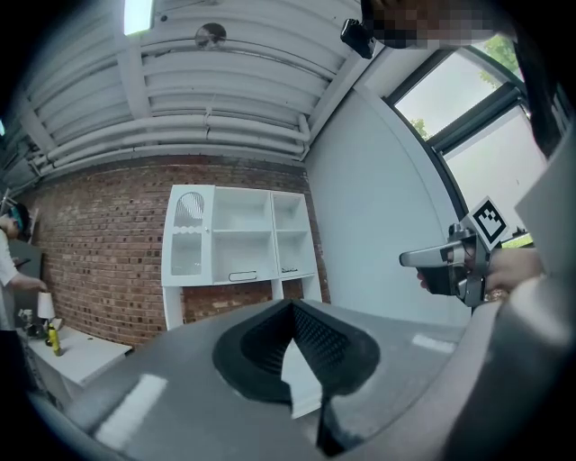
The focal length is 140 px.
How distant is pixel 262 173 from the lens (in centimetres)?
139.9

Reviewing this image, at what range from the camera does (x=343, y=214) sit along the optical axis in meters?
1.123

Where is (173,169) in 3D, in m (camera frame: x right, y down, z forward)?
(-1.159, -0.613, 1.045)

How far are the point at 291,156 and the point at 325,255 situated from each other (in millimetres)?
1142

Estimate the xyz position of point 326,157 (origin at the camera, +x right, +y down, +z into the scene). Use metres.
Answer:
(0.382, -0.768, 1.284)

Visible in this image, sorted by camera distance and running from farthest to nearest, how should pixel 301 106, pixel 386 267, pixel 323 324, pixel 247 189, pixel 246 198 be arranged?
pixel 301 106 > pixel 246 198 > pixel 247 189 > pixel 386 267 > pixel 323 324

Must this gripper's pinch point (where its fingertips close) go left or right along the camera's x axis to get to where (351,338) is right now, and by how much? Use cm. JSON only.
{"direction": "right", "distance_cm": 2.2}

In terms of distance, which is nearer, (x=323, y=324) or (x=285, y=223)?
(x=323, y=324)

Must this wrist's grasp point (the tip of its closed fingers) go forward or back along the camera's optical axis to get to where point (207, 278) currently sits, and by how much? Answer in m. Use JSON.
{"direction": "forward", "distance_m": 0.556}

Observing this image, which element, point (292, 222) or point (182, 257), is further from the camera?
point (292, 222)

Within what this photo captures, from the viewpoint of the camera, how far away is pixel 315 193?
4.886 feet

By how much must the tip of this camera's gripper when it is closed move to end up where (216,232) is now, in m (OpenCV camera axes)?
(-0.469, -0.042, 0.689)

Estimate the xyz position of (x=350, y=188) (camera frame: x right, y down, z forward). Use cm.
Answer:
(50.3, -34.9, 103.7)

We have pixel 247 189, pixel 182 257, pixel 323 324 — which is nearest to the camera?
pixel 323 324

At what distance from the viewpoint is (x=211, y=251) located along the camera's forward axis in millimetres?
717

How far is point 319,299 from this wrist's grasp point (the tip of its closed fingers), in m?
0.929

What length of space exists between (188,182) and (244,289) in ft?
3.619

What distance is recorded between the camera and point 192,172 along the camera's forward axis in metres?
1.113

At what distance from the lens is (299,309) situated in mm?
99

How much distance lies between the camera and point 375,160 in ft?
2.618

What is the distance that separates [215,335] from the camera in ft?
0.174

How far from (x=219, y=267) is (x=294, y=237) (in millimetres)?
652

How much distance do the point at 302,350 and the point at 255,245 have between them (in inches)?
40.67

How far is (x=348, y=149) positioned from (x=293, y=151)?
22.41 inches

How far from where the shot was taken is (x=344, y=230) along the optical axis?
1120 millimetres

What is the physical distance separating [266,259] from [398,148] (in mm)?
1220

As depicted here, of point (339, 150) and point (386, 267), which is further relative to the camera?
point (339, 150)
